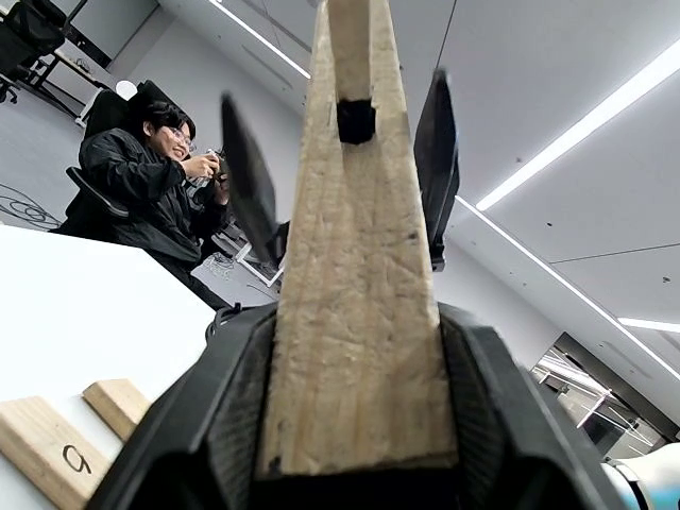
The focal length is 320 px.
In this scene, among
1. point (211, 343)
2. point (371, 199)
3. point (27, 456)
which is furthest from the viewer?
point (27, 456)

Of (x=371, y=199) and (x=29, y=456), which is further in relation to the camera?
(x=29, y=456)

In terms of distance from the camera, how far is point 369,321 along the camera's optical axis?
0.079 meters

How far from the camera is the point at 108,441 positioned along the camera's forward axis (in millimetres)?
285

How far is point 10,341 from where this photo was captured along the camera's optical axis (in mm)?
298

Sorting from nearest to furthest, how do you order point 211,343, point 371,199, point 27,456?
point 211,343 → point 371,199 → point 27,456

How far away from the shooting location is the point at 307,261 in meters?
0.088

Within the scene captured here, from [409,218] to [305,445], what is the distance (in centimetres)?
6.5

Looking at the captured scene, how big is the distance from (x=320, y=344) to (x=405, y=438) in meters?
0.027

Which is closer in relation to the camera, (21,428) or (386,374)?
(386,374)

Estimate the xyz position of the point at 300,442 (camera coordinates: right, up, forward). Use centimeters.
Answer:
(-1.1, -3.4, 6.8)

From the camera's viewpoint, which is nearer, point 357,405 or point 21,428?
point 357,405

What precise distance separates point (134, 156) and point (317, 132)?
113.0 cm

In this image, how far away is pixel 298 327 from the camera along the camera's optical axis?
80mm

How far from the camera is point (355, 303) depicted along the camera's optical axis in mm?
81

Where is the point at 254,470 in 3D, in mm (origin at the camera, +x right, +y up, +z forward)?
(-20, -39, 66)

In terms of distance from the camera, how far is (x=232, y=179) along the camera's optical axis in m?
0.102

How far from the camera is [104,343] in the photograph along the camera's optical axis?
15.27 inches

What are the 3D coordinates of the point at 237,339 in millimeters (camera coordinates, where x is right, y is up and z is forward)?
(-24, -12, 68)

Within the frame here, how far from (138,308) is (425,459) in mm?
554

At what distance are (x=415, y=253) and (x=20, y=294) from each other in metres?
0.469

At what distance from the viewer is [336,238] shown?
9.1 cm
